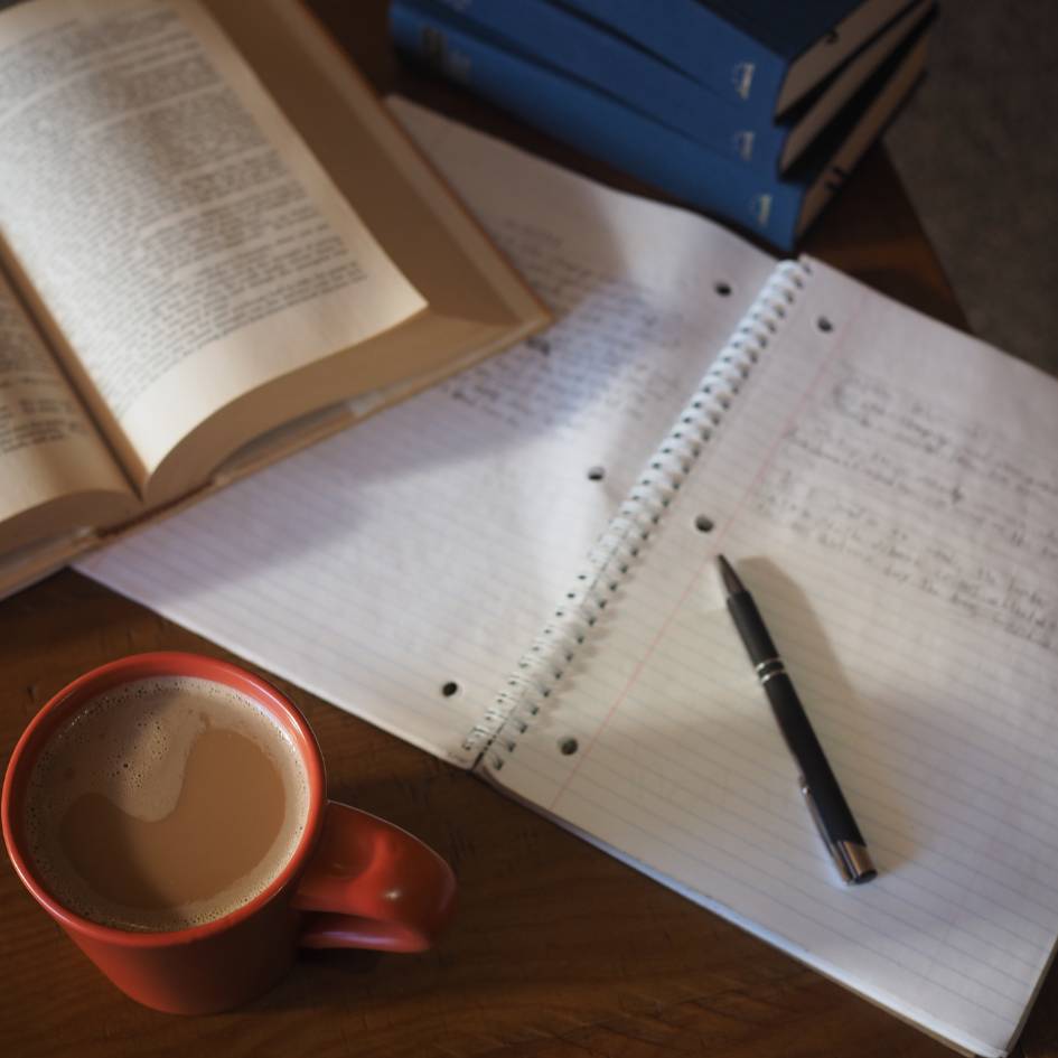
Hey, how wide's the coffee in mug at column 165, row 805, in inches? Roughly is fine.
3 inches.

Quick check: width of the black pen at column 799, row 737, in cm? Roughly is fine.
1 centimeter.

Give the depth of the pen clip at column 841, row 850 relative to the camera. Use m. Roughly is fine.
0.62 meters.

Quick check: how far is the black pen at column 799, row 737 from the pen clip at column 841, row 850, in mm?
44 millimeters.

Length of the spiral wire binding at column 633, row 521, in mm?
233 millimeters.

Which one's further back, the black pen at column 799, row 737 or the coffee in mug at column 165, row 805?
The black pen.

